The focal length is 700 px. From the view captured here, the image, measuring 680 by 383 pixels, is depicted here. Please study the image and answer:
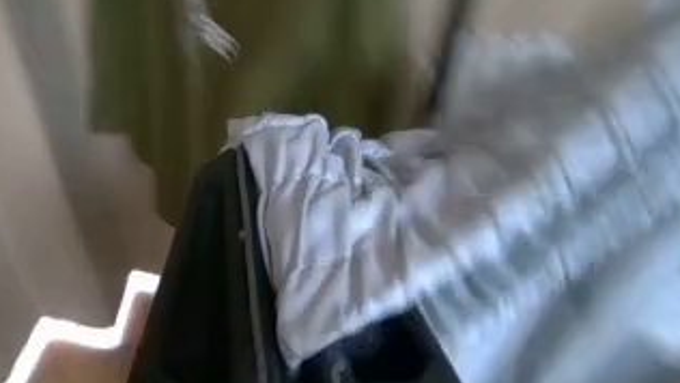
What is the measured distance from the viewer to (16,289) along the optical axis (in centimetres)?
89.9

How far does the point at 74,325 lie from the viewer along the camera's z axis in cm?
105.5

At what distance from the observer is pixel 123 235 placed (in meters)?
0.966

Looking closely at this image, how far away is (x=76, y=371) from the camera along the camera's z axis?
1.072m

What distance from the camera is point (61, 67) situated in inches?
26.87

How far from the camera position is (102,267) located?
0.975 metres

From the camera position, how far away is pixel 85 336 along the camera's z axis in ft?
3.558
